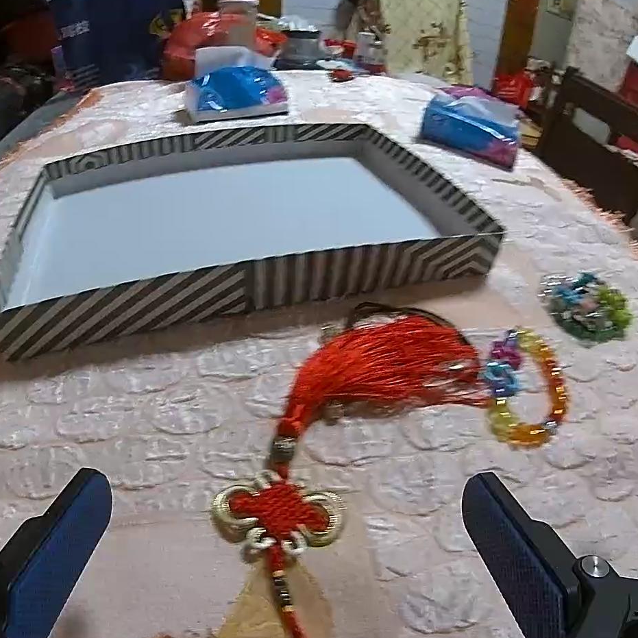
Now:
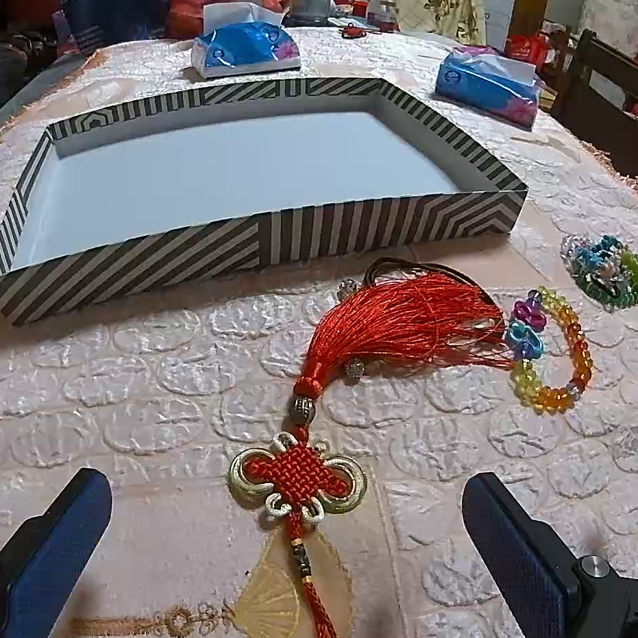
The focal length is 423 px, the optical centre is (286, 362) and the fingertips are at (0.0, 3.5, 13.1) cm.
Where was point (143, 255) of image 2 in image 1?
[134, 299]
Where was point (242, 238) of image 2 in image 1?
[229, 284]
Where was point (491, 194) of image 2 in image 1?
[469, 238]
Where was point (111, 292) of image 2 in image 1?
[103, 333]
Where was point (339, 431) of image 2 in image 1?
[319, 469]
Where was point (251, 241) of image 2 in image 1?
[237, 287]
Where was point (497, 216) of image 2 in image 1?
[475, 258]
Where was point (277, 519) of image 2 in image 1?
[259, 552]
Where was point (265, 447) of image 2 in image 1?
[248, 484]
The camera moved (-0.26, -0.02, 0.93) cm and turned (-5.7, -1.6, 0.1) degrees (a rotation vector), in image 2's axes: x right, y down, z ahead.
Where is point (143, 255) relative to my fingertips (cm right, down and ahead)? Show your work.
Same point in image 1: (134, 299)
Lens distortion: small
Corrected for the turn = (134, 299) rotated by (5.7, 1.6, -0.1) degrees = (144, 256)
Shift in x = 144 - 143 = 1 px, too small to triangulate
Depth by eye: about 19.3 cm
Right of the camera: about -6.9 cm
Down from the camera: about -5.2 cm
From the fingertips = (right, down, depth) - fingertips = (-6.9, -5.2, 19.3) - (0.0, 3.5, 13.1) = (-6.9, -8.7, 6.2) cm
Between the fingers? no
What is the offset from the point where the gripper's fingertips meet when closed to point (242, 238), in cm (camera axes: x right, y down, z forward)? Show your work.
Same point in image 1: (229, 284)
Lens distortion: small
Corrected for the turn = (229, 284) rotated by (5.7, 1.6, -0.1) degrees = (240, 240)
Shift in x = 240 - 242 = -2 px, too small to triangulate
Depth by eye: about 20.3 cm
Right of the camera: about -2.1 cm
Down from the camera: about -6.2 cm
From the fingertips = (right, down, depth) - fingertips = (-2.1, -6.2, 20.3) - (0.0, 3.5, 13.1) = (-2.1, -9.7, 7.2) cm
Between the fingers? no
